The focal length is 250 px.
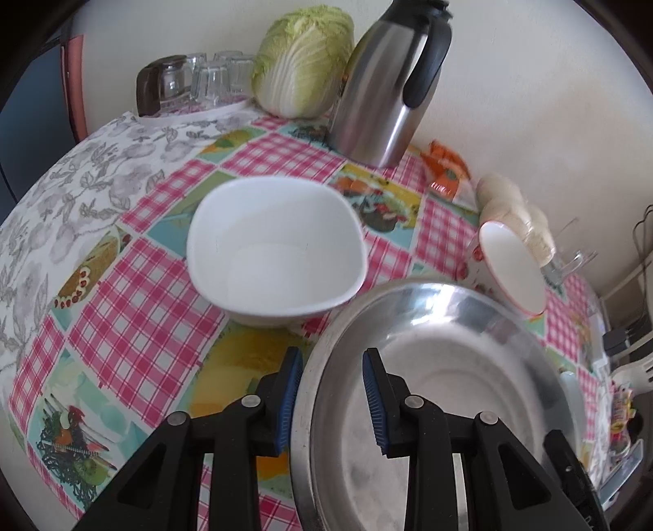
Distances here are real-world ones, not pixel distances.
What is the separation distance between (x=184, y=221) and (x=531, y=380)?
0.35m

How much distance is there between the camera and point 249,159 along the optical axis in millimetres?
269

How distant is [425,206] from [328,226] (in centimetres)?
18.8

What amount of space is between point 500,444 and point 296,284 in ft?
0.58

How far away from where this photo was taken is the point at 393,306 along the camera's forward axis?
15.9cm

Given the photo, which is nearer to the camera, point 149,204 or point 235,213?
point 235,213

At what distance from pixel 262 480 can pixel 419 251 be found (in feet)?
0.84

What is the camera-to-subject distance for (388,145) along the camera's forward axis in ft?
0.99

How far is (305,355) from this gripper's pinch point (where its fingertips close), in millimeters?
53

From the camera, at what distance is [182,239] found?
0.643 ft

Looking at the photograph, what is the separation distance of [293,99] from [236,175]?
0.17m

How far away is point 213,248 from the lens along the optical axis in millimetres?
161

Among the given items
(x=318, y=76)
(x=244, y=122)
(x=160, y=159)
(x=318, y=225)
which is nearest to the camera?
(x=318, y=225)

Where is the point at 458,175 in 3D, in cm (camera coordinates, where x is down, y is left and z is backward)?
(-16.2, -18.4, -30.3)

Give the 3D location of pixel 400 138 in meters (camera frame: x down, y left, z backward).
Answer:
(-0.208, -0.098, -0.295)

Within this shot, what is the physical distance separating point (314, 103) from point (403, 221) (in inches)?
9.50

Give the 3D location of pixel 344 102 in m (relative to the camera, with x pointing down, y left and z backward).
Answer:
(-0.248, -0.019, -0.268)

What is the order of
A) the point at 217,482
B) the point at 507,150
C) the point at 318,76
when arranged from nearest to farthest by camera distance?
1. the point at 217,482
2. the point at 318,76
3. the point at 507,150

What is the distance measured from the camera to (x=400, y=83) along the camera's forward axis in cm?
22.1

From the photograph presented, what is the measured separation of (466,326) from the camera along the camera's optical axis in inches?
6.94

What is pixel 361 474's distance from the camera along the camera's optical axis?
0.11 metres

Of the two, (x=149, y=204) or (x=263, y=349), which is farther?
(x=149, y=204)

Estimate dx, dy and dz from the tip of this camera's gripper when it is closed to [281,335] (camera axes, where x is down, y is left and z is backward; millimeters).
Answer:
(0, 36, -50)

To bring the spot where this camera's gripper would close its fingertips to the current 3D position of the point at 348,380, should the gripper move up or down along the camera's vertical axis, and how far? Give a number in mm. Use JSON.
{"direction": "down", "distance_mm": 20}

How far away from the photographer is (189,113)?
294 mm

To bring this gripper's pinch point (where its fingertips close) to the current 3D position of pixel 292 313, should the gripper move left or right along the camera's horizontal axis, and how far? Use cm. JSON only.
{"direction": "left", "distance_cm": 1.9}

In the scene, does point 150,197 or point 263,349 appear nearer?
point 263,349
